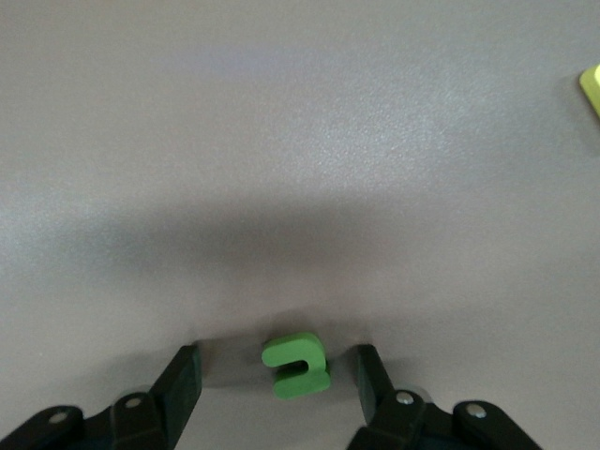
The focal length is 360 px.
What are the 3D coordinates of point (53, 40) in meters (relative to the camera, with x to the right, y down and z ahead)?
(-0.096, -0.072, 0.139)

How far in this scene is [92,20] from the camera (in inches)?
5.43

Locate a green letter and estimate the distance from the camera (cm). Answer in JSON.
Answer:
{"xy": [314, 350], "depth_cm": 14.2}

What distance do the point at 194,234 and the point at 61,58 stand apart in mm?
86

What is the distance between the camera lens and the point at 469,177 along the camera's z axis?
14.0 cm

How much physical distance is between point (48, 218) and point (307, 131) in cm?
11.1

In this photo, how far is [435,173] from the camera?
0.140 metres

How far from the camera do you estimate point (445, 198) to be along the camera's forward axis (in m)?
0.141

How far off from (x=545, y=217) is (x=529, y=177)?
17 mm

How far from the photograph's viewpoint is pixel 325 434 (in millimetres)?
153

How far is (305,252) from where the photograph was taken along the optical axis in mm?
145

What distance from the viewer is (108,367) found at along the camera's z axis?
0.154 metres

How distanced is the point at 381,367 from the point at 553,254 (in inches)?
3.21

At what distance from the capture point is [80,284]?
15.0 cm

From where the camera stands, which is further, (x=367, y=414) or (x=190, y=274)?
(x=190, y=274)

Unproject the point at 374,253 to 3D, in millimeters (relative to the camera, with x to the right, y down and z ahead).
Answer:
(29, 11, 144)
